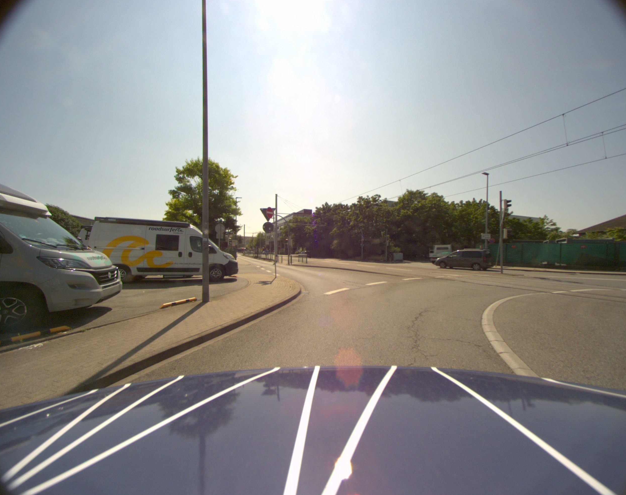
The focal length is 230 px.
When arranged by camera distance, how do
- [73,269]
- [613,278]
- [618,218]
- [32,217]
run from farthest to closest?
[618,218]
[613,278]
[32,217]
[73,269]

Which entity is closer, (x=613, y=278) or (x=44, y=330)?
(x=44, y=330)

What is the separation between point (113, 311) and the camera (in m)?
5.58

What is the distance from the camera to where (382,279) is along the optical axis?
44.2ft

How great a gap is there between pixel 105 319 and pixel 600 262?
29.5m

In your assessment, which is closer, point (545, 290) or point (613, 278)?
point (545, 290)

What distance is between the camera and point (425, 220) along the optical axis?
115 feet

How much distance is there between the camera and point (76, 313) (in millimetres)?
4141

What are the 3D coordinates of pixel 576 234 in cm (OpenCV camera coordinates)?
(4423, -220, 3698)

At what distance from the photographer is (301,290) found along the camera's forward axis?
9.65 m

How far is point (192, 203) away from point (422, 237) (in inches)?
1313

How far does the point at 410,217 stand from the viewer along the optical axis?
35.5 metres

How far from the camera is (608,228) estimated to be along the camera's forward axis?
101 feet

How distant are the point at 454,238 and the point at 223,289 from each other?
4244 centimetres

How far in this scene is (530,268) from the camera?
63.7ft

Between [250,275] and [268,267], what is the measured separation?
317 inches

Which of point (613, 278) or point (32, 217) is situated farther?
point (613, 278)

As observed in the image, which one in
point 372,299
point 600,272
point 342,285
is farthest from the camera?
point 600,272

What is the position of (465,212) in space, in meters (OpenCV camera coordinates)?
(24.68, -5.60, 36.13)

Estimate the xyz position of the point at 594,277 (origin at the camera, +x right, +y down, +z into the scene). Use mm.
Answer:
(19044, 2014, 14797)

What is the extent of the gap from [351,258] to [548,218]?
53.6 m

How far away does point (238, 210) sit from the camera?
34.4 meters

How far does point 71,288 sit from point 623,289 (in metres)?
19.3
